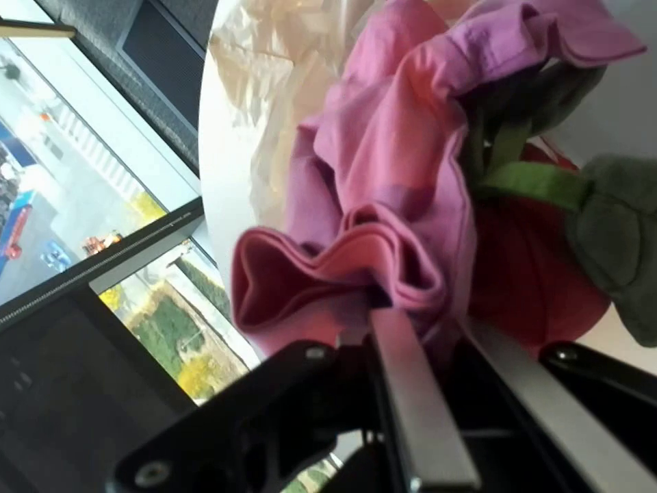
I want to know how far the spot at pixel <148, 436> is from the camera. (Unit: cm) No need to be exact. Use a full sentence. The range from the camera to the spot at pixel <148, 436> is 119 cm.
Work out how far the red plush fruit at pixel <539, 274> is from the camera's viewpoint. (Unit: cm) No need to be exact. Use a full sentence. Seen from the camera, the red plush fruit at pixel <539, 274> lies at a depth of 15 cm.
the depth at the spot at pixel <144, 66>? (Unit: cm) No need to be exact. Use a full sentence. The spot at pixel <144, 66> sits 155 cm from the camera.
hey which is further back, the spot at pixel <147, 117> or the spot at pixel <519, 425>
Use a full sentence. Of the two, the spot at pixel <147, 117> and the spot at pixel <519, 425>, the farther is the spot at pixel <147, 117>.
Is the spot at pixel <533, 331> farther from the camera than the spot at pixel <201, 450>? Yes.
